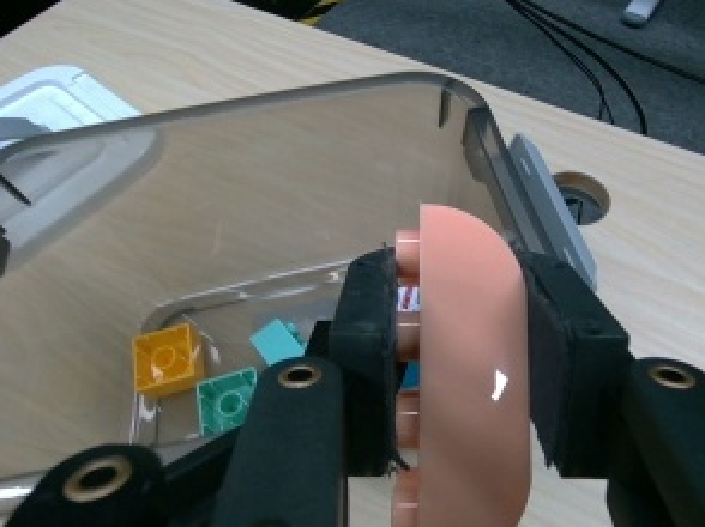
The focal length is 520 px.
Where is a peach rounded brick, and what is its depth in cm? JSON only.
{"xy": [468, 377], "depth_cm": 8.6}
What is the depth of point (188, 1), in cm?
52.5
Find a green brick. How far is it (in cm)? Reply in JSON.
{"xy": [226, 401], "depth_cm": 27.7}
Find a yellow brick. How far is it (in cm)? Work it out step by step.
Pixel: (166, 358)
Endpoints: (135, 361), (205, 361)
Apparent size = 205 − 135 = 70 px
Actual size ≈ 3.7 cm
Depth = focal length × actual size ÷ apparent size = 520 × 3.7 ÷ 70 = 27.5 cm
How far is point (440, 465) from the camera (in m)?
0.084
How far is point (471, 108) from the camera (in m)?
0.240
